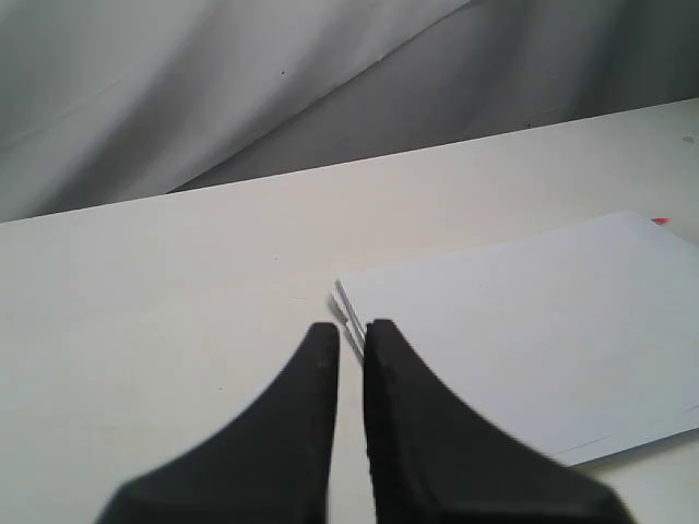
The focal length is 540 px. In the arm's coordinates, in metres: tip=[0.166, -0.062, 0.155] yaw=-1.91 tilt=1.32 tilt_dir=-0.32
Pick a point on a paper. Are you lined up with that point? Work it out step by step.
Paper: pixel (524, 329)
Going straight down, the gripper lands: below the picture
Error right in the picture ≈ 0.122 m
Error up in the picture ≈ 0.219 m
Picture right, in the arm's axes = (cos(yaw), sin(yaw)) = (cos(-1.91), sin(-1.91)) = (-0.333, -0.943)
Picture up, in the arm's axes = (-sin(yaw), cos(yaw)) = (0.943, -0.333)
Move = error right · picture right + error up · picture up = 0.122 · (-0.333, -0.943) + 0.219 · (0.943, -0.333) = (0.166, -0.188) m
Target = tip + move = (0.166, -0.062) + (0.166, -0.188) = (0.332, -0.250) m
Distance to move = √(0.166² + (-0.188)²) = 0.251 m
Lined up (within 0.02 m)? 0.251 ≥ 0.02, so no
